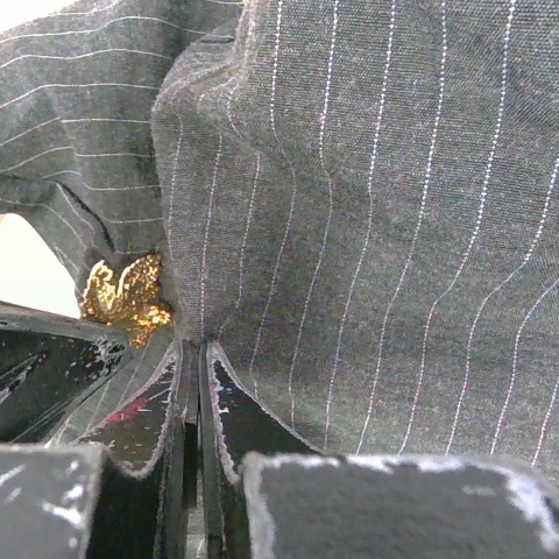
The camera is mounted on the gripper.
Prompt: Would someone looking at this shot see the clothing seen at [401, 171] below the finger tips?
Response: No.

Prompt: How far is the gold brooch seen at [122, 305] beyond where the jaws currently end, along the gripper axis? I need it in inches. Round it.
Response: 1 inch.

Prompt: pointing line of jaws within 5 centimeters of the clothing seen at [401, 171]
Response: No.

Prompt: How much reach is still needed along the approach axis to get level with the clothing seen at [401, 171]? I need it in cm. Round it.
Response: 1 centimeter.

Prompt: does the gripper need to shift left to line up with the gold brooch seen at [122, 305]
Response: Yes.

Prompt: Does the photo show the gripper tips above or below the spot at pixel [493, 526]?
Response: In the photo, the gripper tips are above the spot at pixel [493, 526].

